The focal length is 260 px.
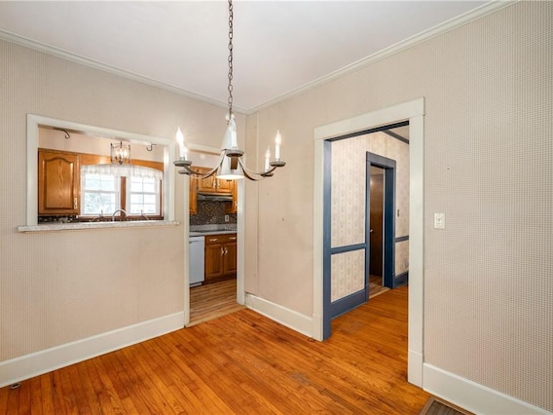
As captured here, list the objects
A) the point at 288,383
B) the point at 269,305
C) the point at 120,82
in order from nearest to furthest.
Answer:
the point at 288,383 < the point at 120,82 < the point at 269,305

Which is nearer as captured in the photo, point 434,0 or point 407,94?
point 434,0

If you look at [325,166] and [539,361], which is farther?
[325,166]

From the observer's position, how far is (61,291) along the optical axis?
2354 mm

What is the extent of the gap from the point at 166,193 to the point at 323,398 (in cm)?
257

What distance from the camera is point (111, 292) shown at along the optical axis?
2.63 meters

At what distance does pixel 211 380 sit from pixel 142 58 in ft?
9.71

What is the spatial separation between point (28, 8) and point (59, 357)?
2.80 m

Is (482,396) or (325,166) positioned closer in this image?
(482,396)

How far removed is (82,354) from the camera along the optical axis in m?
2.43

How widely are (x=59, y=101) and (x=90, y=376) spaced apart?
8.03 feet

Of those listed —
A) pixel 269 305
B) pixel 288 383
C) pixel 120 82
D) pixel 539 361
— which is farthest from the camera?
pixel 269 305

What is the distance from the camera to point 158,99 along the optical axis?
295 centimetres

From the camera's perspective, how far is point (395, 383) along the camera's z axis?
7.03 feet

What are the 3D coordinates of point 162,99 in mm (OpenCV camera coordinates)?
(-1328, -1249, 2982)

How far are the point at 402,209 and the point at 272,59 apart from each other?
390 centimetres

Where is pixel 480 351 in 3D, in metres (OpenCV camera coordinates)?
(1.45, 1.02, 1.85)

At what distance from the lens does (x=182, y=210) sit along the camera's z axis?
3.14 meters

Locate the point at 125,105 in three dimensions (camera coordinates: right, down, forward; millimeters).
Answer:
(-1607, -1080, 2724)

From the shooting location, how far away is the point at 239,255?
388 cm

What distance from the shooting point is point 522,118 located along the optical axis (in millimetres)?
1705

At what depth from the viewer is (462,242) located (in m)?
1.93

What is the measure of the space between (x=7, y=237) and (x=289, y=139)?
9.30 ft
